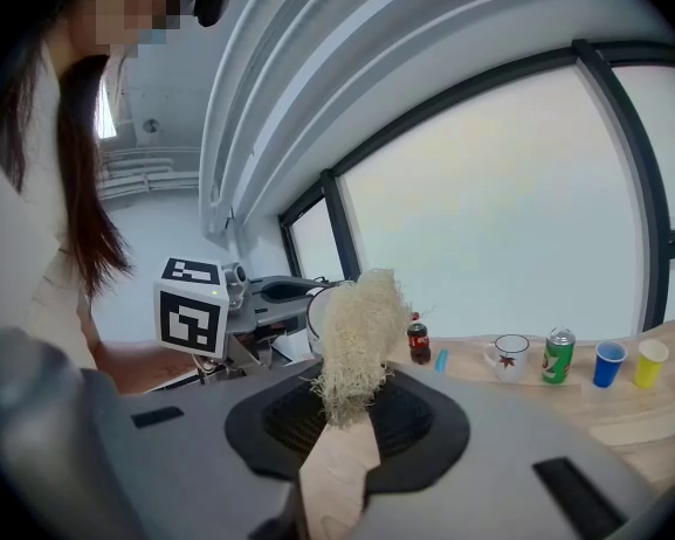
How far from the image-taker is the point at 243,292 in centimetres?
16.8

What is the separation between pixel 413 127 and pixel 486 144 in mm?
401

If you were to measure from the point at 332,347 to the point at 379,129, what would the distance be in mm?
1175

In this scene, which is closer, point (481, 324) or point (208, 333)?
point (208, 333)

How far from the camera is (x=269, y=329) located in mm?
174

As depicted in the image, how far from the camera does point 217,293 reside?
12.6 centimetres

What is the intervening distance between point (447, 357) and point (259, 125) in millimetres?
1446

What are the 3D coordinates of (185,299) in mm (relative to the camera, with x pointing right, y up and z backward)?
(-116, -22, -112)

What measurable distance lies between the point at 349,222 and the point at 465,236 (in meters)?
0.789

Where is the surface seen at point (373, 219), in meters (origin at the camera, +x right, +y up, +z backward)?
(0.238, 0.338, -1.126)

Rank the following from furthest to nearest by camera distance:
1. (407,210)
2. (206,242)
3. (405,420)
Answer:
(206,242) > (407,210) > (405,420)

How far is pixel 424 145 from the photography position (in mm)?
759

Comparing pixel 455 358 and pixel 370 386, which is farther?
pixel 455 358

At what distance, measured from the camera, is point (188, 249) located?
2.171m

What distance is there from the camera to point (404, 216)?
0.955m

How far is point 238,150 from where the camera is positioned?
0.992 metres

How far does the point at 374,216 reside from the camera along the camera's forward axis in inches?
43.80

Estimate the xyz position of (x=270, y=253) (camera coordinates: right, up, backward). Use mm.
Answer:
(-733, 186, -1883)

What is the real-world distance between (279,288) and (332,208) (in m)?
1.137

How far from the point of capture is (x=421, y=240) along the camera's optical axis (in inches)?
35.50

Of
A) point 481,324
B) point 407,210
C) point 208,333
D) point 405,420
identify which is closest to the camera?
point 405,420

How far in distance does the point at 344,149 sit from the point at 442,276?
3.211ft

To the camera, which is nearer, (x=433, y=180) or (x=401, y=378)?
(x=401, y=378)
